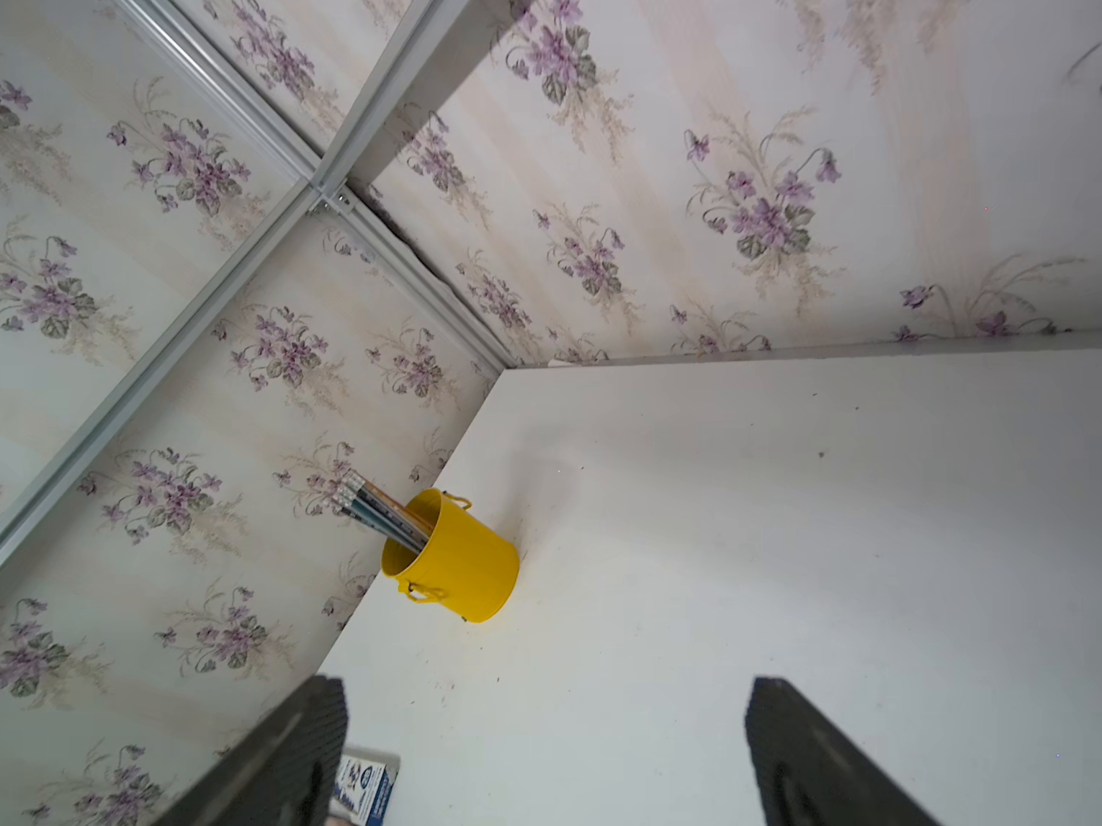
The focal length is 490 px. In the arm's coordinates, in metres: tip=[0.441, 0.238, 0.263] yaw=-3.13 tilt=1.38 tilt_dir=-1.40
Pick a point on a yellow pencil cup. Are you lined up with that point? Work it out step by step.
Yellow pencil cup: pixel (453, 554)
Spot straight below the gripper: below the picture
Error right in the picture ≈ -0.256 m
Error up in the picture ≈ 0.245 m
Picture right, in the arm's axes = (cos(yaw), sin(yaw)) = (cos(-3.13), sin(-3.13)) = (-1.000, -0.012)
Picture up, in the arm's axes = (-sin(yaw), cos(yaw)) = (0.012, -1.000)
Move = error right · picture right + error up · picture up = -0.256 · (-1.000, -0.012) + 0.245 · (0.012, -1.000) = (0.259, -0.242) m
New position = tip + move = (0.441, 0.238) + (0.259, -0.242) = (0.700, -0.004) m
Length of the move = √(0.259² + (-0.242)²) = 0.354 m
Lined up (within 0.02 m)? 0.354 ≥ 0.02, so no
